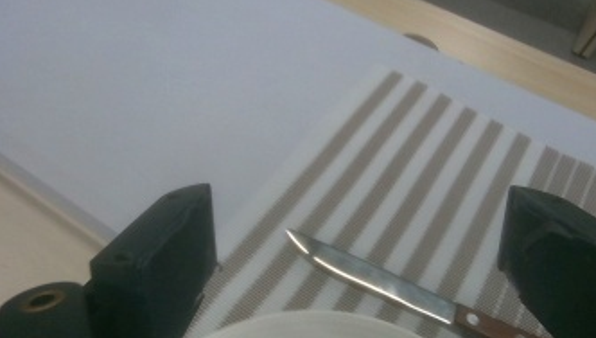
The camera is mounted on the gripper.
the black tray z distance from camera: Not visible
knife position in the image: (417, 302)
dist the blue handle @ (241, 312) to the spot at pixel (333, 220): Not in frame
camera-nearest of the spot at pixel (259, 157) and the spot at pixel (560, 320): The spot at pixel (560, 320)
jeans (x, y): Can't see any jeans
